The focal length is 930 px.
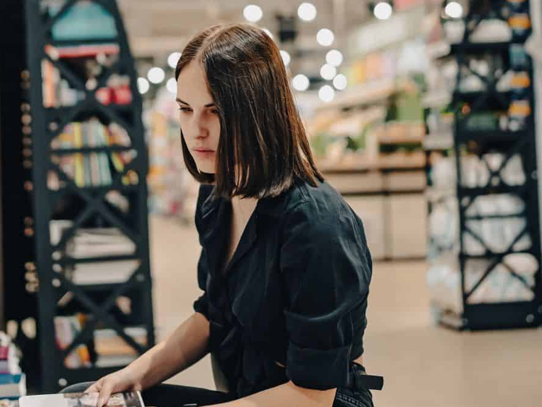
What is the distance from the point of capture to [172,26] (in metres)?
22.6

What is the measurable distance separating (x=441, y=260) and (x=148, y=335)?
2653 mm

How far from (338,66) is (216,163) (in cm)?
1833

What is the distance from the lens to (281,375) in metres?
1.94

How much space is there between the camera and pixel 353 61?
15376 millimetres

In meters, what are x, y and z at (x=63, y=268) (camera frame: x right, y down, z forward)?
(-1.08, 0.33, 4.73)

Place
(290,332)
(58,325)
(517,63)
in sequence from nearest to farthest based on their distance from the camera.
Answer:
(290,332), (58,325), (517,63)

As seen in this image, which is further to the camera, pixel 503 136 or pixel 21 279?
pixel 503 136

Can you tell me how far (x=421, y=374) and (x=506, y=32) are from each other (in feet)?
8.36

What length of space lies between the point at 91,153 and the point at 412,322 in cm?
306

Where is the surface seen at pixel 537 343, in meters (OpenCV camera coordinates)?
(1.63, 0.86, 5.86)

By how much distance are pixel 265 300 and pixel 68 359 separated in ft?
9.99

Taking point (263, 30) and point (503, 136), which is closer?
point (263, 30)

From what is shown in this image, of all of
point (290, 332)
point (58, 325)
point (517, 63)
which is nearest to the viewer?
point (290, 332)

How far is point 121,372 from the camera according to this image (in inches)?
86.0

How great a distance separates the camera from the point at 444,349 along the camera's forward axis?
5.79 m

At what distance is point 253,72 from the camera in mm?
1855

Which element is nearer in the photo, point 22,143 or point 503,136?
point 22,143

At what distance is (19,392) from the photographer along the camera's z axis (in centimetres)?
357

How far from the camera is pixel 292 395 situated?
1.82 meters

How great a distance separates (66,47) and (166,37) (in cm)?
1867

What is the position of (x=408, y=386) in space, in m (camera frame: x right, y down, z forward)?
(0.70, 0.94, 4.83)

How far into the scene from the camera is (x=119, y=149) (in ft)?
15.6
